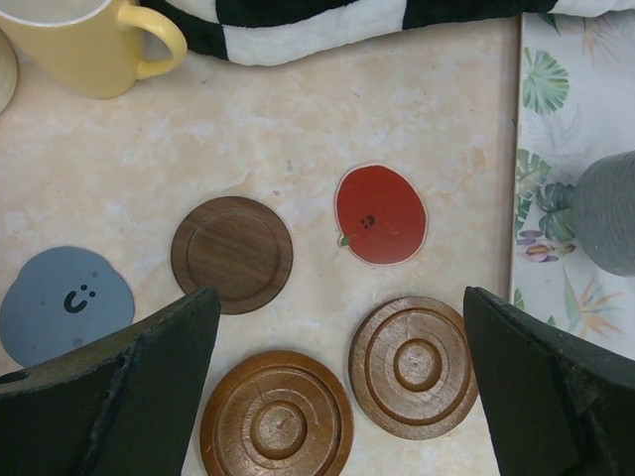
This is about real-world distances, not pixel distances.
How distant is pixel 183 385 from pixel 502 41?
0.441m

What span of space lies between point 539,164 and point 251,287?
28.6 cm

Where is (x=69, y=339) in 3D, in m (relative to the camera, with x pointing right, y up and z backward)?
(-0.170, -0.070, -0.302)

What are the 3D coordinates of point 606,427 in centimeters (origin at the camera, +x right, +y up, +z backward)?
(4.7, -3.1, -6.6)

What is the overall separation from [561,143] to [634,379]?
0.396 meters

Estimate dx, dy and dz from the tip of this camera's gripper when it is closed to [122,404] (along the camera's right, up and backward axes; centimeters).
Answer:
(-4.6, -1.3, 6.4)

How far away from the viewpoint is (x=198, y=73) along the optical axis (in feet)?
1.162

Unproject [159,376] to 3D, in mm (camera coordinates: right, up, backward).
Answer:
(-37, -32, -102)

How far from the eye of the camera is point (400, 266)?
0.355 meters

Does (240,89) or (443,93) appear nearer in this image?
(240,89)

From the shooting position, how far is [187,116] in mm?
346

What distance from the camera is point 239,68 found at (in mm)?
361

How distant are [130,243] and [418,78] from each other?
284 mm

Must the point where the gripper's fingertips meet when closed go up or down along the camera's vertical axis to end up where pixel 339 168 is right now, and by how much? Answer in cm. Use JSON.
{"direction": "up", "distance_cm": 7.8}

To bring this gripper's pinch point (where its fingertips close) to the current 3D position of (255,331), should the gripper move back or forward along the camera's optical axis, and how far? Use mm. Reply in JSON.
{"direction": "forward", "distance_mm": 177}

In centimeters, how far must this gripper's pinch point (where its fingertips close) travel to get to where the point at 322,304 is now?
19.2

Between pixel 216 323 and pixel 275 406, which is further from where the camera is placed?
pixel 275 406

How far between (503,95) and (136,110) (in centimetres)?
33.0

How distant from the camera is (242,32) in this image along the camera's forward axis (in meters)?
0.313

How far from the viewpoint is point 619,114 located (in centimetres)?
41.8

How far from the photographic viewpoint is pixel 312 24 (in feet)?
1.052

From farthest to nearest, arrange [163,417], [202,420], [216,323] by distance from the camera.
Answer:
[202,420] > [216,323] > [163,417]

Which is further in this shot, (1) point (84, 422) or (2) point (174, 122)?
(2) point (174, 122)

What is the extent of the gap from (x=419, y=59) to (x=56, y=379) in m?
0.399

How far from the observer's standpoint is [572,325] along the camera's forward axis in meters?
0.368

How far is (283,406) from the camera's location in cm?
31.2

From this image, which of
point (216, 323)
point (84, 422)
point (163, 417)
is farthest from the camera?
point (216, 323)
